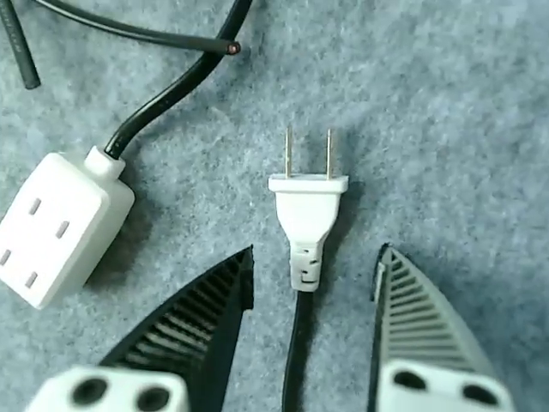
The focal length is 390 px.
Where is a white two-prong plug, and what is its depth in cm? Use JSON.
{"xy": [307, 197], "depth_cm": 11.7}
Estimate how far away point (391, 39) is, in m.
0.113
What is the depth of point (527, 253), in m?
0.116
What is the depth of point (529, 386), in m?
0.122
